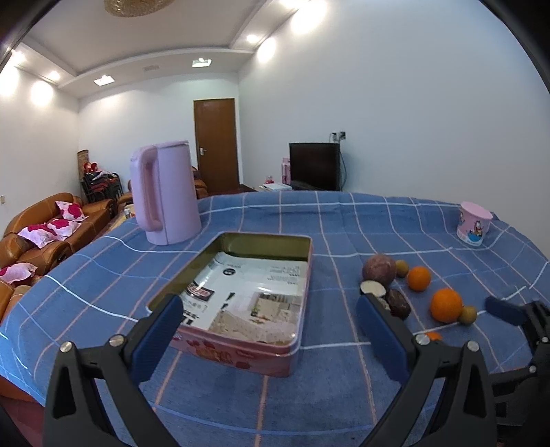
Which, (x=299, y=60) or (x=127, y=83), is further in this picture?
(x=127, y=83)

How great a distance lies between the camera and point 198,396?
0.131 m

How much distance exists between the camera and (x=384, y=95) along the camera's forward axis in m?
1.069

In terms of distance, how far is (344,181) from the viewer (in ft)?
5.701

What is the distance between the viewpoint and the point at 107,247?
34.4 cm

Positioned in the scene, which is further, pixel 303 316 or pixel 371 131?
pixel 371 131

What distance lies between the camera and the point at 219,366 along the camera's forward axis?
0.538ft

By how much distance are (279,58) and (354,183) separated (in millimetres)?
2034

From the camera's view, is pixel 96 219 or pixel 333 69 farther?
pixel 96 219

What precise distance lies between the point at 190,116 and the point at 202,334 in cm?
442.7

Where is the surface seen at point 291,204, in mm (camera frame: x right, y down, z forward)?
(52, -72, 484)

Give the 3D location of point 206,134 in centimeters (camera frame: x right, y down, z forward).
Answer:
(-127.5, -204.8, 380.6)

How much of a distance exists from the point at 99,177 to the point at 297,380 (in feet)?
13.583

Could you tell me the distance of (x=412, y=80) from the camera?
82.8cm

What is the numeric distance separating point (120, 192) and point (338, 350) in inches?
171.42

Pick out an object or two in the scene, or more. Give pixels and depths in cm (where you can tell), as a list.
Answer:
- pink tin box (241, 351): 14.7 cm
- pink cartoon cup (474, 224)
- tall lilac kettle (165, 199): 37.9 cm

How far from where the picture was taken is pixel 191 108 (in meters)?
3.462

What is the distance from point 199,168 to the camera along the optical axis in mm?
3994
